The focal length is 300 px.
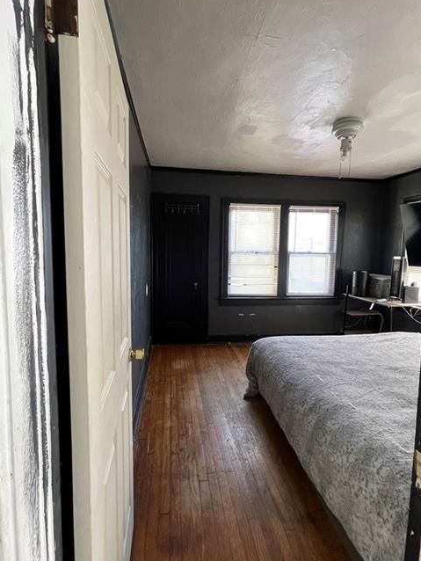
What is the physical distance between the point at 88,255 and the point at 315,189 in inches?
175

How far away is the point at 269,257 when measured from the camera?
14.8 ft

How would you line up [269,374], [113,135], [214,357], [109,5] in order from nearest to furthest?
[113,135] < [109,5] < [269,374] < [214,357]

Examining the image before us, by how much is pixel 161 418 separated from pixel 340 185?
4063 mm

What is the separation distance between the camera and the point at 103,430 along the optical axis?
802 millimetres

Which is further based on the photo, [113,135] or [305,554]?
[305,554]

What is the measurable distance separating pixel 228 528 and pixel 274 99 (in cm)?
266

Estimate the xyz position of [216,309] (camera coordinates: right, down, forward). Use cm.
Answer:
(9, 43, 450)

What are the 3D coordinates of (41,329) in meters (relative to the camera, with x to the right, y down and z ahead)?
(-0.29, 0.08, 0.51)

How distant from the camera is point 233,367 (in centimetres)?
367

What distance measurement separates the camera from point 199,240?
431 cm

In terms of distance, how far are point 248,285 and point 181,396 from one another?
83.2 inches

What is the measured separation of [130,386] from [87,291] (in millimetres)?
883

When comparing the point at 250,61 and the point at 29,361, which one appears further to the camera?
the point at 250,61

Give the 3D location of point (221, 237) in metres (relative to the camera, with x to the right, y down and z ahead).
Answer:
(0.16, -0.64, 4.37)

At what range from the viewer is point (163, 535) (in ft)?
5.05

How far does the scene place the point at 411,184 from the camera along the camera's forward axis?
405cm

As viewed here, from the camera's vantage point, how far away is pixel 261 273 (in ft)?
14.9

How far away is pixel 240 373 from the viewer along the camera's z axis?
349 centimetres

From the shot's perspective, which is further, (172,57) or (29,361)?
(172,57)

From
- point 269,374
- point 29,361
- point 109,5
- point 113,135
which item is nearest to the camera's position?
point 29,361

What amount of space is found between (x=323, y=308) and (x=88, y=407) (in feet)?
14.9

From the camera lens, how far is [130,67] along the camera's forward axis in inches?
68.8
